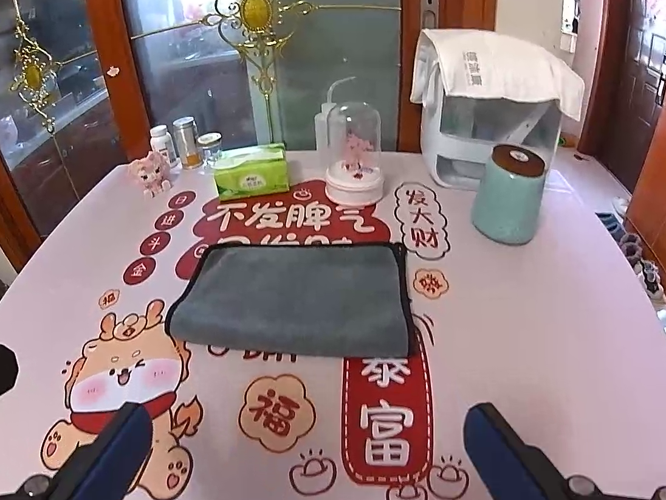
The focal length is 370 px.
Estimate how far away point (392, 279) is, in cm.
47.7
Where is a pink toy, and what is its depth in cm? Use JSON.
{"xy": [152, 170], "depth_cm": 68.5}
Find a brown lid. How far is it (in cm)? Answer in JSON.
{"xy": [513, 159], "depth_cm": 46.6}
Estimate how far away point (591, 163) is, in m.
2.342
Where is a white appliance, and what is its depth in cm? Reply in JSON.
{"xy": [487, 90], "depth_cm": 47.5}
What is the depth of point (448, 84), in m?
0.481
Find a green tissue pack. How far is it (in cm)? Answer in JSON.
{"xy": [243, 173], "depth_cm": 63.3}
